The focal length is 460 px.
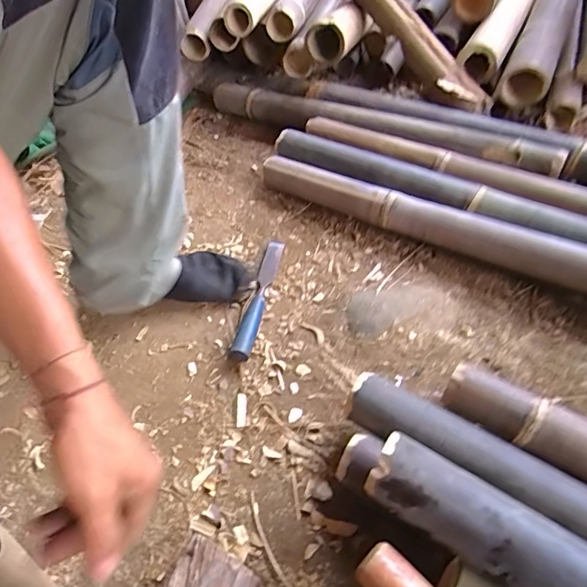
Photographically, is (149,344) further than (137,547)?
Yes

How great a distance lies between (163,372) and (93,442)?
0.305 meters

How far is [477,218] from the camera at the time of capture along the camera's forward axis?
0.678 metres

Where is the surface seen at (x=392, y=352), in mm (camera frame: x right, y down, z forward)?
(124, 75, 593)

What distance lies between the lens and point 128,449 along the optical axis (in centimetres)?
30.0

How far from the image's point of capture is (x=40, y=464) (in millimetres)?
501

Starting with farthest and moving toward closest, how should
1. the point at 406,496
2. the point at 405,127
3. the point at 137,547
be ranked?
the point at 405,127 → the point at 137,547 → the point at 406,496

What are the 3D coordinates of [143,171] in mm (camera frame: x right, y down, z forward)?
(-164, -132, 488)

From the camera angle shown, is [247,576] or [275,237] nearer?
[247,576]

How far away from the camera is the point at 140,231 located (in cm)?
53.2

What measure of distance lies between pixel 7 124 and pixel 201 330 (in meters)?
0.334

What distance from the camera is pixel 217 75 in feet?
3.522

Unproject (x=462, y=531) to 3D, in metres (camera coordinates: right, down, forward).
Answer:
(0.126, 0.180, 0.352)

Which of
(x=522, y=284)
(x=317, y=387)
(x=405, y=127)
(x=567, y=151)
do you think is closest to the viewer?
(x=317, y=387)

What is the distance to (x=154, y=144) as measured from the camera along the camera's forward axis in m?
0.487

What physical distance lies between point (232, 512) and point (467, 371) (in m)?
0.290

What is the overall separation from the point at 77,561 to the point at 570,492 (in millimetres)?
468

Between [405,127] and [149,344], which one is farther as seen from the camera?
[405,127]

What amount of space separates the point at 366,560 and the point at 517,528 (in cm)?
11.3

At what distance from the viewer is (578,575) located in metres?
0.331

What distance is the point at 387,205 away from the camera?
715 millimetres

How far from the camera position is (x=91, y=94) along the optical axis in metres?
0.408

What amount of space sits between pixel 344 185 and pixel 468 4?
20.42 inches
